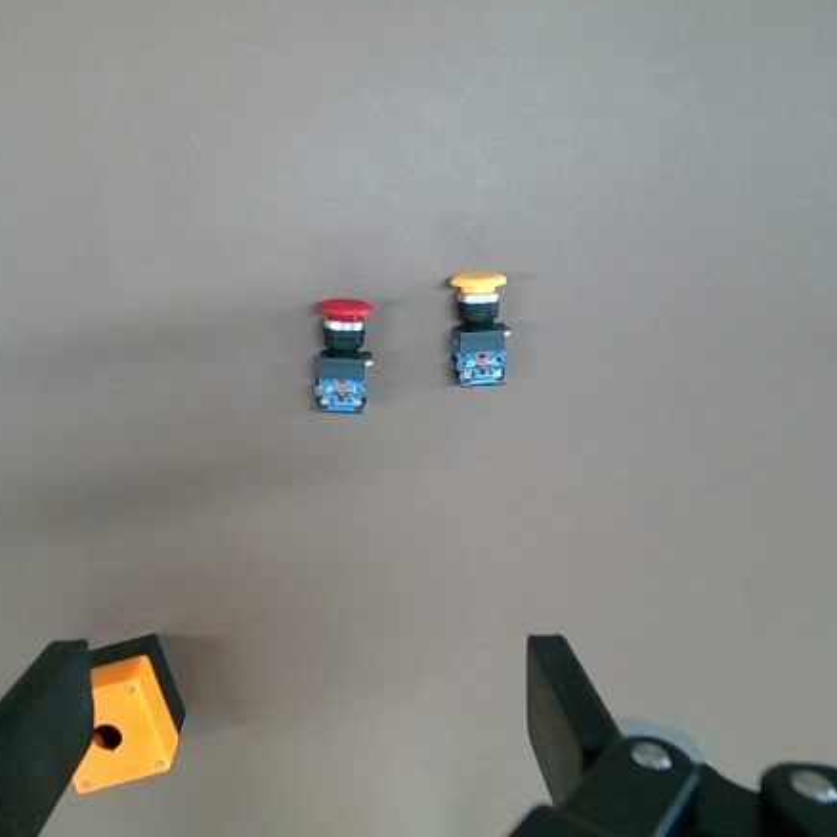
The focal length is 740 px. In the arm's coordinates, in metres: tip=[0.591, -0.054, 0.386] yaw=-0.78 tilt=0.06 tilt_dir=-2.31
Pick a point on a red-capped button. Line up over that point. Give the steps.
Red-capped button: at (339, 310)
Going straight down, the gripper lands at: (335, 376)
Offset right in the picture: about 0.002 m
Offset up in the picture: about 0.046 m
Picture right, in the arm's axes = (cos(yaw), sin(yaw)) = (cos(-0.78), sin(-0.78)) = (0.711, -0.703)
Picture up, in the arm's axes = (-sin(yaw), cos(yaw)) = (0.703, 0.711)
Move = offset right * picture right + offset up * picture up = 0.002 * (0.711, -0.703) + 0.046 * (0.703, 0.711) = (0.034, 0.031) m
Goal = tip + move = (0.591, -0.054) + (0.034, 0.031) = (0.625, -0.023) m
Distance to move = sqrt(0.034^2 + 0.031^2) = 0.046 m
Lined up to begin with (within 0.02 m)? 0.046 >= 0.02, so no
